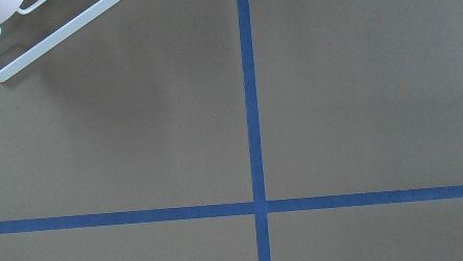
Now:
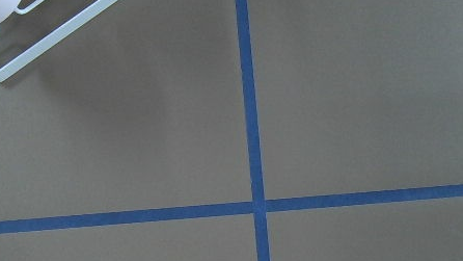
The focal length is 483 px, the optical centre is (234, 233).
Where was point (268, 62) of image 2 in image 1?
[269, 63]
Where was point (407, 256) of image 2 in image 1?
[408, 257]
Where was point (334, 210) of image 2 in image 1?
[335, 211]
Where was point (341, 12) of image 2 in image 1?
[342, 13]
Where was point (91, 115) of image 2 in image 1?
[93, 116]
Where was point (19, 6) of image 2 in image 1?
[21, 6]
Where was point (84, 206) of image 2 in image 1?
[85, 206]
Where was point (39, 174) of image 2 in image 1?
[41, 174]
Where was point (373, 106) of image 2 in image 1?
[374, 107]
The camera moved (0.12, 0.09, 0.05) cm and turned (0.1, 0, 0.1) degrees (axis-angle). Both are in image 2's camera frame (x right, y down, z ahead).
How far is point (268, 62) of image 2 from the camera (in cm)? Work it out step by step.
Match in image 1: (269, 63)
Lens distortion: small
Corrected for the turn = (269, 63) rotated by (-0.1, 0, -0.1) degrees = (269, 64)
Parallax in y = 64 - 62 = 2 px, too small to triangulate
Depth ~ 40.0 cm
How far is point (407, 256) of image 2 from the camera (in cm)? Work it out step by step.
Match in image 1: (408, 257)
Lens distortion: small
Corrected for the turn = (408, 257) rotated by (-0.1, 0, -0.1) degrees = (408, 258)
Parallax in y = 258 - 256 = 2 px, too small to triangulate
Depth ~ 38.9 cm
